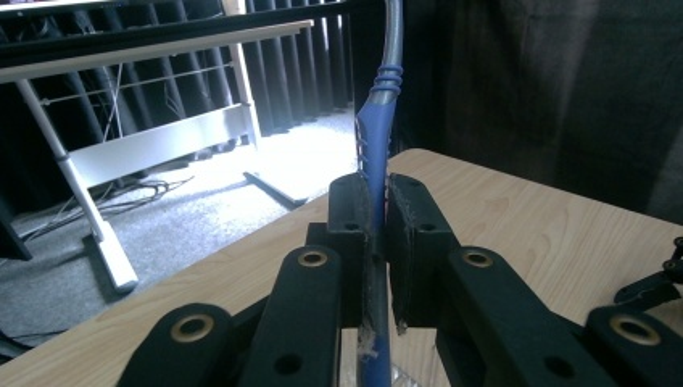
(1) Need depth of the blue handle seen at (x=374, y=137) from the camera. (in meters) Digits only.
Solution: 0.100
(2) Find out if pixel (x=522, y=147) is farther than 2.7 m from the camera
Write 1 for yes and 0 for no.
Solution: 0
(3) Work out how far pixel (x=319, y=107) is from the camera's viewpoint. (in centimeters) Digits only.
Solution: 260.9
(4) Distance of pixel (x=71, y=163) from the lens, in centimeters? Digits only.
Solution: 127.1
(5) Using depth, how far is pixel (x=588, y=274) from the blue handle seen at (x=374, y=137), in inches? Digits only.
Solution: 12.9
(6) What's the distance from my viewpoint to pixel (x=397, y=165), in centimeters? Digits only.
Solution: 54.2
